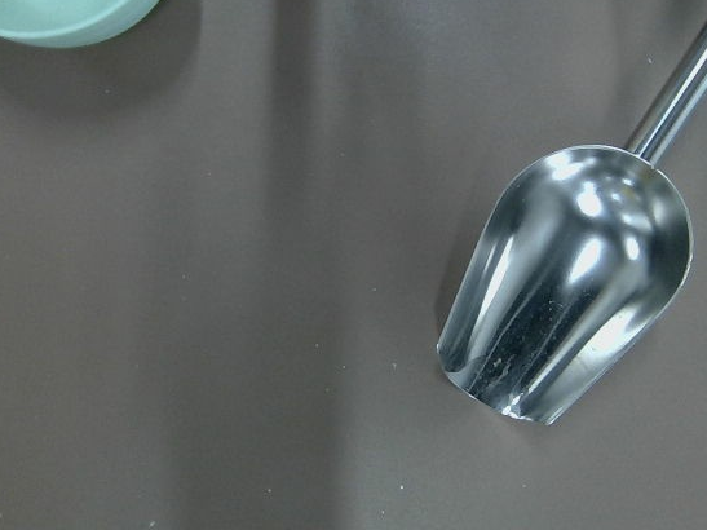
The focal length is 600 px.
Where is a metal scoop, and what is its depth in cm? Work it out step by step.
Location: (574, 278)
Opposite edges: (562, 149), (687, 274)
Apparent size = √((687 − 562)² + (274 − 149)²) = 177 px
True size ≈ 8.4 cm
Depth = focal length × true size / apparent size = 600 × 8.4 / 177 = 28.5 cm
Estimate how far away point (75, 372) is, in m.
0.325
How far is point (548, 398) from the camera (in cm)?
30.1
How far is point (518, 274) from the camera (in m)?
0.303
